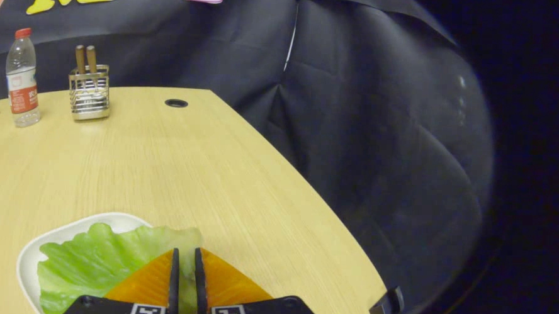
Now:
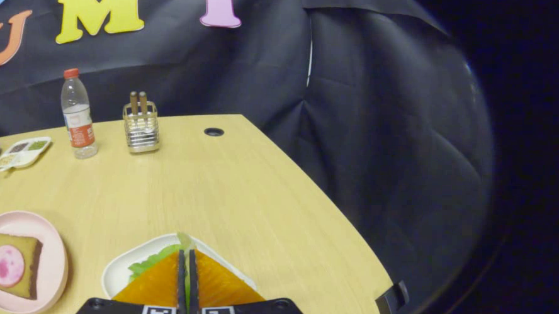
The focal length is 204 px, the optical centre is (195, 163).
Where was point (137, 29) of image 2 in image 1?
[110, 0]
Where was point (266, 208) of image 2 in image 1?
[233, 191]
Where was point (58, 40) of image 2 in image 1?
[28, 11]
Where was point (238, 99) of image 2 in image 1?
[208, 76]
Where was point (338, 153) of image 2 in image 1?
[313, 141]
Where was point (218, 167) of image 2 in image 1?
[174, 139]
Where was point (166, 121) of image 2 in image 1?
[123, 90]
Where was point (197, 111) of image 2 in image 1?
[162, 83]
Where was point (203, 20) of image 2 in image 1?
out of view
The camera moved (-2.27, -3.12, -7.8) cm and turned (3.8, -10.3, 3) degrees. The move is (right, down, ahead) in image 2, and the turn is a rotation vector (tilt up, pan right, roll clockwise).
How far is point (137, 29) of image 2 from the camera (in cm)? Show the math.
Same point in image 1: (110, 0)
Lens distortion: too large to triangulate
Depth by eye ≈ 56.6 cm
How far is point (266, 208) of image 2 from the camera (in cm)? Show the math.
Same point in image 1: (233, 191)
Lens distortion: too large to triangulate
Depth by eye ≈ 30.3 cm
